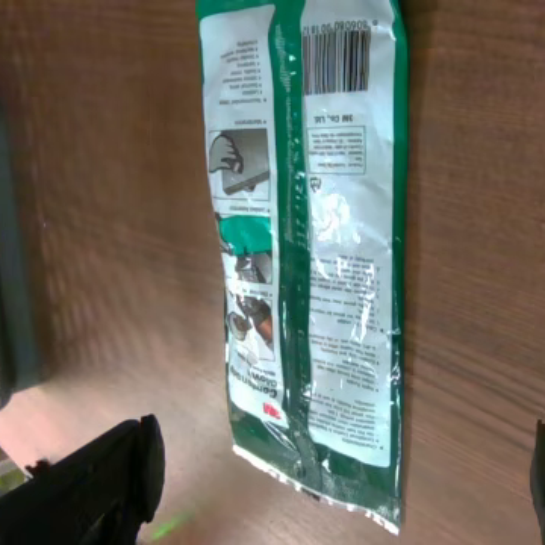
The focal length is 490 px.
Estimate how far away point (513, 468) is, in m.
0.232
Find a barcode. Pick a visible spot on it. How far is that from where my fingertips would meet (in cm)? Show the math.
Where the fingertips would meet: at (335, 451), depth ≈ 9.5 cm
Barcode: at (335, 50), depth ≈ 23.2 cm
Forward = object depth − fingertip depth = 23.2 − 9.5 = 13.7 cm
Right of the fingertips ≈ 0.0 cm
Down from the fingertips ≈ -13.9 cm
Straight-line distance = √(forward² + right² + down²) = √(13.7² + 0.0² + (-13.9)²) = 19.5 cm
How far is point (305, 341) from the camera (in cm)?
28.3
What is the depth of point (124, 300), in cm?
41.5
